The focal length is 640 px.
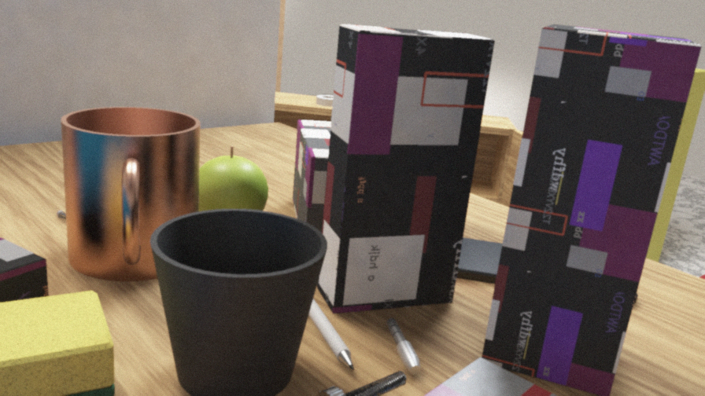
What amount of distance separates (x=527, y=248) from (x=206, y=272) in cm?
17.4

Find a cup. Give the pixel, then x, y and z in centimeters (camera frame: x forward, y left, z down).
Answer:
[237,311], at (29.1, 5.3, 5.2)

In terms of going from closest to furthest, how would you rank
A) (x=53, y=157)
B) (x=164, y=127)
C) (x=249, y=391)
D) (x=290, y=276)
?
(x=290, y=276), (x=249, y=391), (x=164, y=127), (x=53, y=157)

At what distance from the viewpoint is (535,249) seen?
0.35 m

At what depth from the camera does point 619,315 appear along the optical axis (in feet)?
1.12

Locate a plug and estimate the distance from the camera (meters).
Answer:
[404, 348], 0.369 meters

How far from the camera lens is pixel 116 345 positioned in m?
0.36

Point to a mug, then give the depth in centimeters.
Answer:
(101,185), 41.1 centimeters

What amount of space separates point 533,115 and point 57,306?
0.27 m

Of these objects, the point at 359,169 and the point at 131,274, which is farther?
the point at 131,274

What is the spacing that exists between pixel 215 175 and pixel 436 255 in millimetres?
194

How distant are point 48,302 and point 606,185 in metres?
0.30

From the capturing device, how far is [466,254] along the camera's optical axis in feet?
1.68

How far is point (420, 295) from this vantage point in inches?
17.13

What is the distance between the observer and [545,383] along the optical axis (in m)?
0.36

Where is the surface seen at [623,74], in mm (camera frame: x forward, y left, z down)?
(309, -131, -60)

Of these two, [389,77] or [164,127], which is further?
[164,127]

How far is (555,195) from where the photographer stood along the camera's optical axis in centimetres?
33.6

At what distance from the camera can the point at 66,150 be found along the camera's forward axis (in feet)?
1.37

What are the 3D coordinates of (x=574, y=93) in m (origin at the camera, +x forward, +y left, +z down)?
(0.320, -0.111, -0.052)

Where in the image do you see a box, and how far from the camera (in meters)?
(585, 200), 0.332 meters
